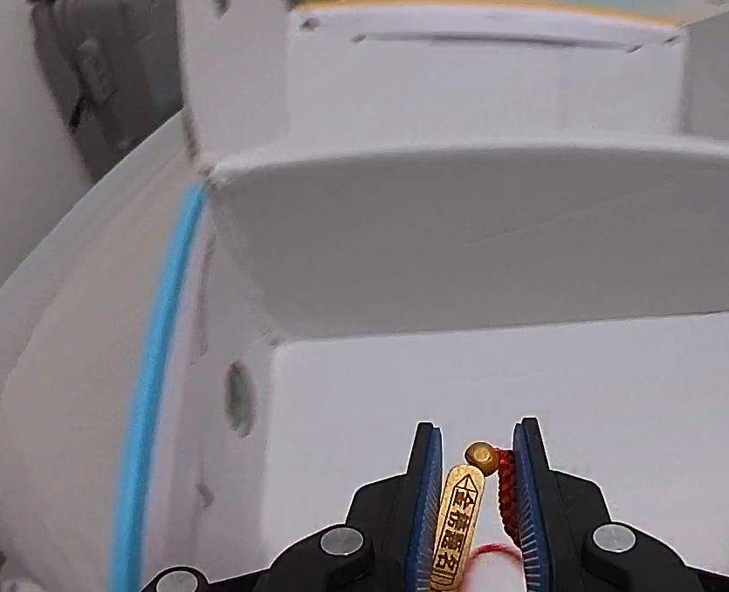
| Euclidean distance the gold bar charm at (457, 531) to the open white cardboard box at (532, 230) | 6 in |
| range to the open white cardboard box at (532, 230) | 9 in |
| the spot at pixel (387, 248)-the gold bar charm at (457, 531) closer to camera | the gold bar charm at (457, 531) |
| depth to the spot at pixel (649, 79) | 15 in |
